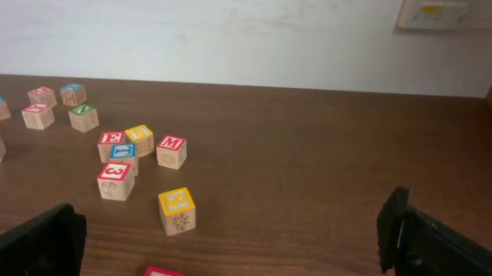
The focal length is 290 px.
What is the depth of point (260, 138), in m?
0.448
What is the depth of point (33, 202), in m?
0.318
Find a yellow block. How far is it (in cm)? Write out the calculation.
Position in the image: (175, 199)
Edge pixels: (161, 205), (190, 197)
Size in the image = √((190 − 161)² + (205 − 197)²) = 30 px
Real size ≈ 3.0 cm
Depth = focal length × real size ÷ size in the image = 290 × 3.0 ÷ 30 = 29.0 cm
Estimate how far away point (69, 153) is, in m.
0.398
